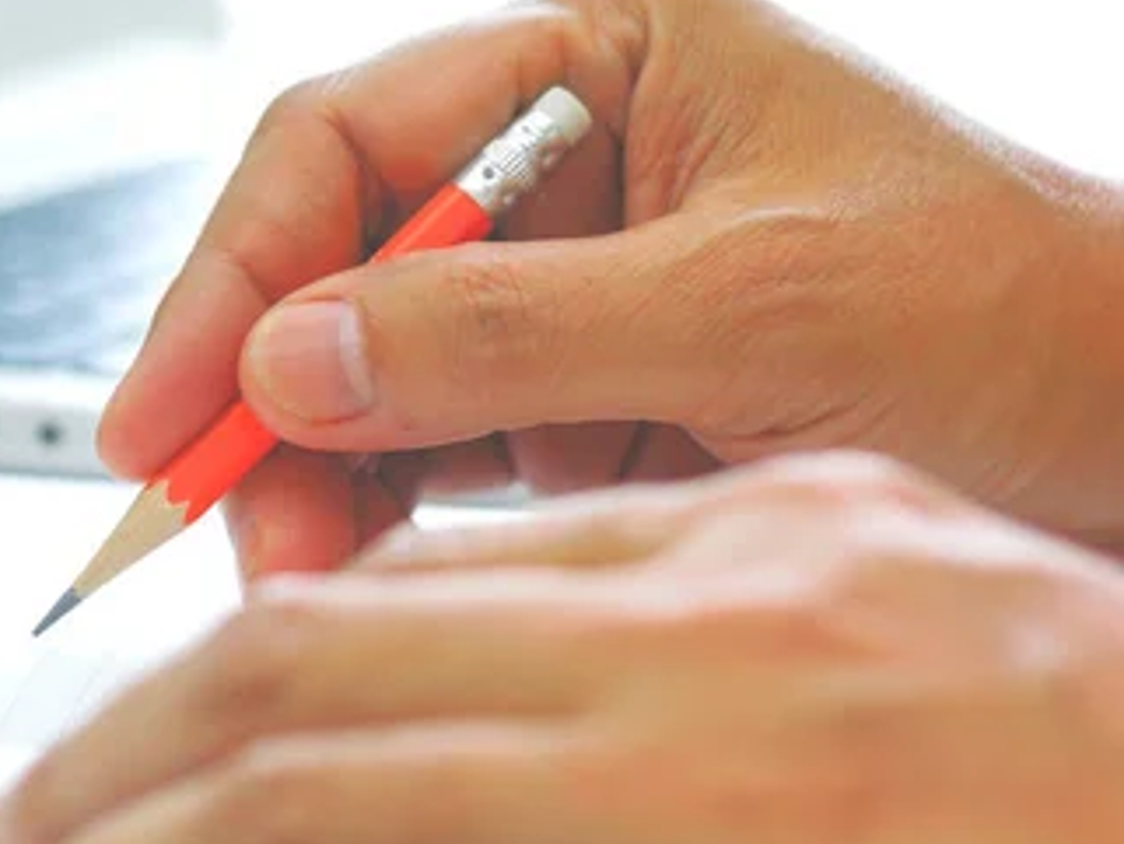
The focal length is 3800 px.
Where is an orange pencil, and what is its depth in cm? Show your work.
Position in the image: (243, 425)
Opposite edges: (40, 628), (579, 103)
Span in the image = sqrt((579 - 40)^2 + (628 - 103)^2) = 752 px
Physical span: about 9.3 cm
Distance from the camera = focal length * physical span / span in the image = 3800 * 9.3 / 752 = 47.0 cm
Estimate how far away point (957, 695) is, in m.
0.322
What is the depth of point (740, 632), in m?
0.327
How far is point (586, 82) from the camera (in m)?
0.494
